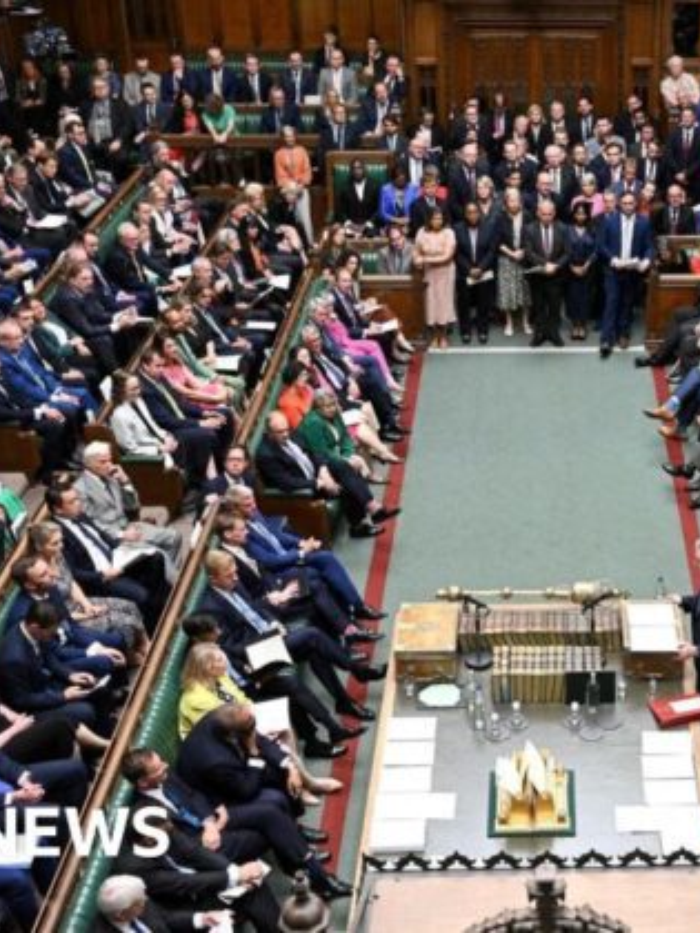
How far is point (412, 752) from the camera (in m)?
6.725
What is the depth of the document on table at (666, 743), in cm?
676.2
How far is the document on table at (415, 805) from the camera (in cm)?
637.5
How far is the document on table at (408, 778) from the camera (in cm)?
654.7
